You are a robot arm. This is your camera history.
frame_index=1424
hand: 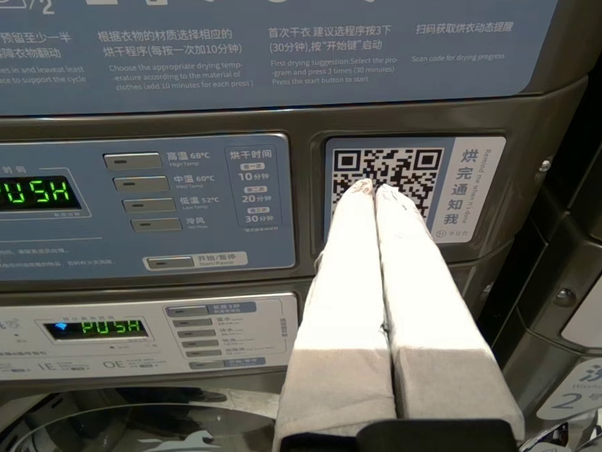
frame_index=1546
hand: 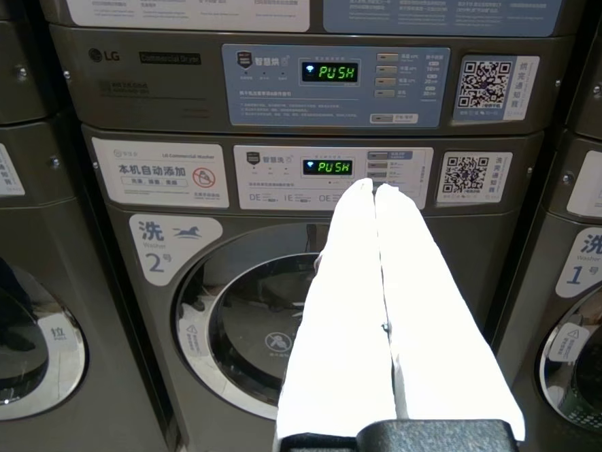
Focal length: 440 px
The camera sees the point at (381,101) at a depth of 57.8 centimetres.
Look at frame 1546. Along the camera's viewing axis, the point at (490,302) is 81.1 centimetres out.
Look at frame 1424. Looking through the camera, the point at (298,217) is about 27.0 centimetres away.
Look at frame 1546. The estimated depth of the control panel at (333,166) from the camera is 63.8 centimetres.
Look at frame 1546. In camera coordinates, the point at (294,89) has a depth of 57.4 centimetres.
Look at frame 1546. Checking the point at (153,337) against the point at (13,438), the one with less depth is the point at (153,337).
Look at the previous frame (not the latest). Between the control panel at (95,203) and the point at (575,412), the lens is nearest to the control panel at (95,203).
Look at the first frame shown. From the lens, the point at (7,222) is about 26.1 centimetres away.
